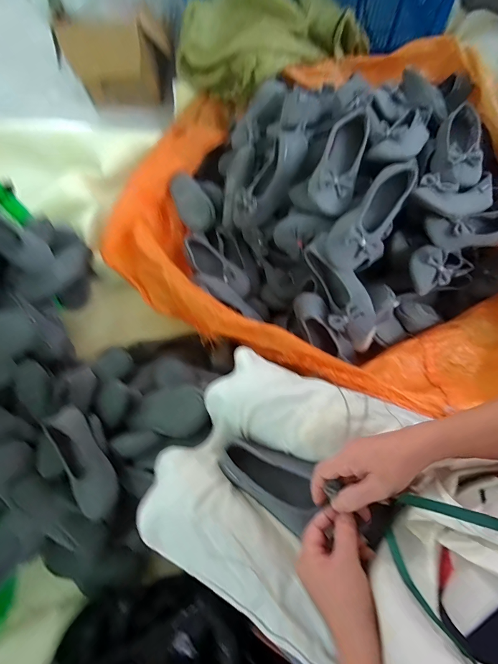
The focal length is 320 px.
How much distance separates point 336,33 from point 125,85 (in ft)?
2.595

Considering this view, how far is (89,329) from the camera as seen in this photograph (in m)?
1.038

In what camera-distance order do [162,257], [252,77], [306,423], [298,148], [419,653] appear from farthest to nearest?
[252,77]
[162,257]
[298,148]
[306,423]
[419,653]

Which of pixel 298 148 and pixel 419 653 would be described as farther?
pixel 298 148

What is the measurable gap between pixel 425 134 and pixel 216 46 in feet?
2.584

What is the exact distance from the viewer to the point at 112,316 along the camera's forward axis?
1.059m

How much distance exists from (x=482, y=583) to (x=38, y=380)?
898mm

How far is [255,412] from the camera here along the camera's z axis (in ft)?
1.546

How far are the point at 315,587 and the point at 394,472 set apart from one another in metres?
0.144

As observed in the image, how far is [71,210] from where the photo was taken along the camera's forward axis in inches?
41.80

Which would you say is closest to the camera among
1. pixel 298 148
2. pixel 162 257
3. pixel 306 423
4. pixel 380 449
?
pixel 380 449

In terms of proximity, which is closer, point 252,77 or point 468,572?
point 468,572

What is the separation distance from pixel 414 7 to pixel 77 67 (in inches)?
53.83

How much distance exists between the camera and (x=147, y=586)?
677 millimetres

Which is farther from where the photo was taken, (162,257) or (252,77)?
(252,77)

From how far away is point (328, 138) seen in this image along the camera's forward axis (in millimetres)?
682

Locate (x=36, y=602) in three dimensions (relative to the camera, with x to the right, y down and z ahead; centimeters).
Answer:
(-50.4, 64.1, 76.9)

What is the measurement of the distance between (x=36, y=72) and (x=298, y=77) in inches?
46.91

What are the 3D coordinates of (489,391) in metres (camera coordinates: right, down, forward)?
(0.539, 0.134, 0.725)

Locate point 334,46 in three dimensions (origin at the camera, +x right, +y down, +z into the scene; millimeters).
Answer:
(277, -924, 1048)

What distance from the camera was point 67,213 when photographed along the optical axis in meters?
1.058

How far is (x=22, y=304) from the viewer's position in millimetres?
833

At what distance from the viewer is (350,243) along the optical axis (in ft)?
2.043
